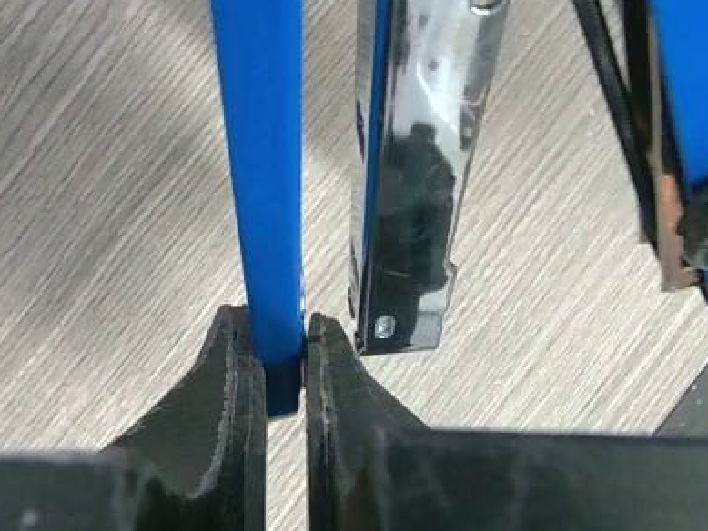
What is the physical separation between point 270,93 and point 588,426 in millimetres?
259

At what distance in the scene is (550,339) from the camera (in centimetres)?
27.7

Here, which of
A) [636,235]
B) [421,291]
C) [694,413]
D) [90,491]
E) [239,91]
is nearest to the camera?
[90,491]

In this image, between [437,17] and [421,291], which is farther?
[421,291]

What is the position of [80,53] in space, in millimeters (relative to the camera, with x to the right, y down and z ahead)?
(-75, -58, 188)

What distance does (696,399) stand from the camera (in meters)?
0.317

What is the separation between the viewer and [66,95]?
0.189m

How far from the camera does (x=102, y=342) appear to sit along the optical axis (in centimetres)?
20.9

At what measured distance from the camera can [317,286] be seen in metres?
0.233

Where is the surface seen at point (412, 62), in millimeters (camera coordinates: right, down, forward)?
(8, -27, 96)

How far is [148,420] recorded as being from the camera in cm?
8.8

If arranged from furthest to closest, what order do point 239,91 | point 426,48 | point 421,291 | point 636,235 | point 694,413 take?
1. point 694,413
2. point 636,235
3. point 421,291
4. point 426,48
5. point 239,91

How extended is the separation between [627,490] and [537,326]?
0.245m

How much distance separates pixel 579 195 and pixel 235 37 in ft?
0.726

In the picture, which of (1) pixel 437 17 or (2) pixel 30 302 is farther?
(2) pixel 30 302

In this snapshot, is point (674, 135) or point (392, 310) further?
point (392, 310)

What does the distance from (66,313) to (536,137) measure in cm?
16.6

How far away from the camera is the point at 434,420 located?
264mm

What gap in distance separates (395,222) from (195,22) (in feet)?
0.369

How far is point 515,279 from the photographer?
26.4 centimetres

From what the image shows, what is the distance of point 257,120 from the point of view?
0.075 meters

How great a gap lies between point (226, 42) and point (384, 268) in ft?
0.221

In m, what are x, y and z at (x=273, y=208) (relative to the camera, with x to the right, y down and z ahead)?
(-0.010, -0.007, 0.086)
